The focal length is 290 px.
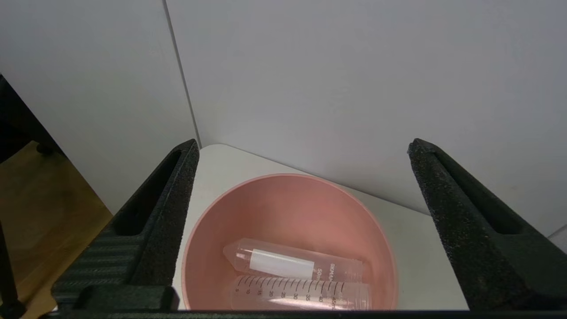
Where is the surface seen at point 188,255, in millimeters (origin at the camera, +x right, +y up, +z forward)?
(-66, -70, 204)

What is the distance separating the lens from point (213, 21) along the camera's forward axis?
0.852 feet

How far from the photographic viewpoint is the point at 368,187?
335mm

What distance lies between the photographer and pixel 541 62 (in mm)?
186

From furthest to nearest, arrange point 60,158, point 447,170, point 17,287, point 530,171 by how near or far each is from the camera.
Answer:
point 60,158, point 17,287, point 530,171, point 447,170

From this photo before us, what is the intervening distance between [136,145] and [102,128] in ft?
0.23

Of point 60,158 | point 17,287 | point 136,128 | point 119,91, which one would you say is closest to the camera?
point 119,91

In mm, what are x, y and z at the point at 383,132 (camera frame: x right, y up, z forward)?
(98, 24, 273)

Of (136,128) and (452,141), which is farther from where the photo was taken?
(136,128)

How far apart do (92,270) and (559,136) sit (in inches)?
11.64

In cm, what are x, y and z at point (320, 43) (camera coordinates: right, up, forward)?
(3.3, 9.4, 23.5)

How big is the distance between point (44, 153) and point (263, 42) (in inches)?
66.34

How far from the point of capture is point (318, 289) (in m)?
0.21

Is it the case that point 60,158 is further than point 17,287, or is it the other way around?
point 60,158

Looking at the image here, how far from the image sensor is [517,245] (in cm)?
7.1

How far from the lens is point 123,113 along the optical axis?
0.43 meters

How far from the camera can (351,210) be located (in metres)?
0.24

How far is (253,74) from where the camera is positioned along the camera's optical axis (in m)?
0.28

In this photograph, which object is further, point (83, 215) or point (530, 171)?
point (83, 215)

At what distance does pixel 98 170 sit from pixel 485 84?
721 millimetres

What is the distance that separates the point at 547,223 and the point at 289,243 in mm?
247

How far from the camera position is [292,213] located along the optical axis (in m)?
0.27

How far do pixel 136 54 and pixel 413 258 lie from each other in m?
0.38
